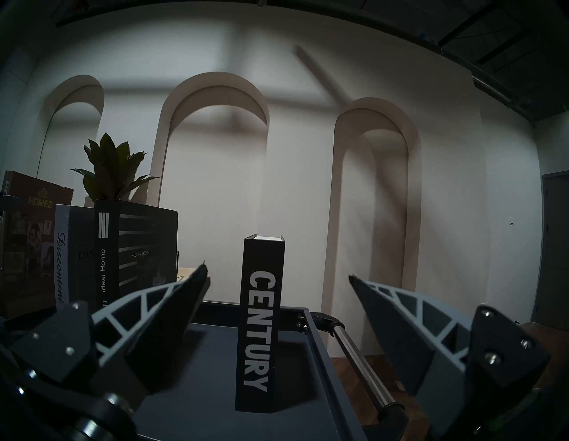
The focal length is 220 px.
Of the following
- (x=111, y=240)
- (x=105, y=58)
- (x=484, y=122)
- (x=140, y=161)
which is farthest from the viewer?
(x=484, y=122)

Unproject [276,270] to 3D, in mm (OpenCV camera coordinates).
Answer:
(-6, 55, 240)

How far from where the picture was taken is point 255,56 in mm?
1553

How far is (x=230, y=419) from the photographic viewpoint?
22.1 cm

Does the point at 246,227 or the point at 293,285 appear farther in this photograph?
the point at 246,227

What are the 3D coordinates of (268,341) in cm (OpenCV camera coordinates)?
(-1.5, 13.9, 24.0)

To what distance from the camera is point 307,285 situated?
1530 mm

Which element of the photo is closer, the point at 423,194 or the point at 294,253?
the point at 294,253

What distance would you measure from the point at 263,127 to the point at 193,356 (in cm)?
169.8

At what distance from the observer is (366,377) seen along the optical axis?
262 mm

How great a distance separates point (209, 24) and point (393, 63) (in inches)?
64.51

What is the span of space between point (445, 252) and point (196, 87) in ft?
8.11

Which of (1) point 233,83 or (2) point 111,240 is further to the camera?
(1) point 233,83

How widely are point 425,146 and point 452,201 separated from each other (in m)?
0.53

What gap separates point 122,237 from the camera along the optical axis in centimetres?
23.3

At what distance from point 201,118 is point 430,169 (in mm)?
1948

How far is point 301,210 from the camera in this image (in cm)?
154.8

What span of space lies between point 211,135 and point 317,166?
0.88 m

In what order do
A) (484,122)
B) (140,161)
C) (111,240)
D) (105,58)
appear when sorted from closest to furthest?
(111,240) → (140,161) → (105,58) → (484,122)

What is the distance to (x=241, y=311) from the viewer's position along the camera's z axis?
23.9 centimetres

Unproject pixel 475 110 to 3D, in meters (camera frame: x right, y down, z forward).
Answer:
(2.011, -1.141, 1.822)

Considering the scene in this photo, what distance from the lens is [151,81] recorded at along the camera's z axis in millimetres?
1444

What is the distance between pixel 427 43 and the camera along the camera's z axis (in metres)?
1.78
